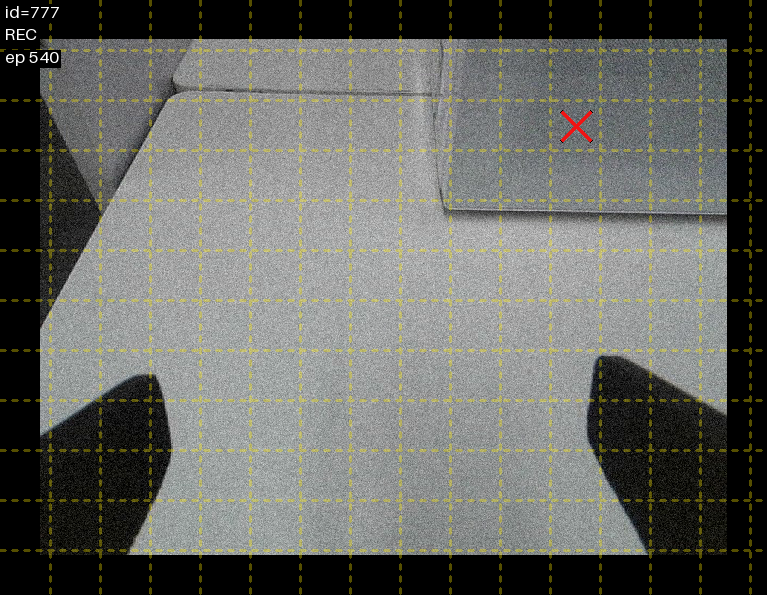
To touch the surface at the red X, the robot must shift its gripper 17.3 cm to the right, 2.7 cm up and 37.1 cm forward.
